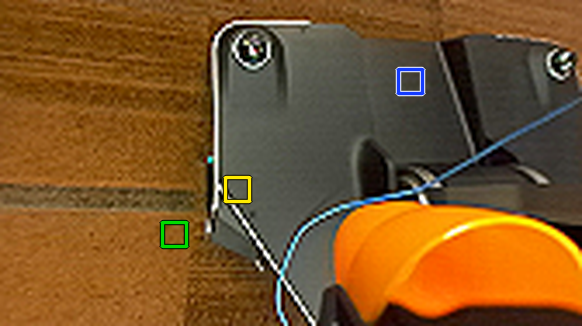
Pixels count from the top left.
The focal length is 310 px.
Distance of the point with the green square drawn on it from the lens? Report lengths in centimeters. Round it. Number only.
67
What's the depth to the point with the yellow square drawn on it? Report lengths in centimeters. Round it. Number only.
42
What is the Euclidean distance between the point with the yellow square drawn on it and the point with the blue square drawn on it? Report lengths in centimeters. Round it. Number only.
35
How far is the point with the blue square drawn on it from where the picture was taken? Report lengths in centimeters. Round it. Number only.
54
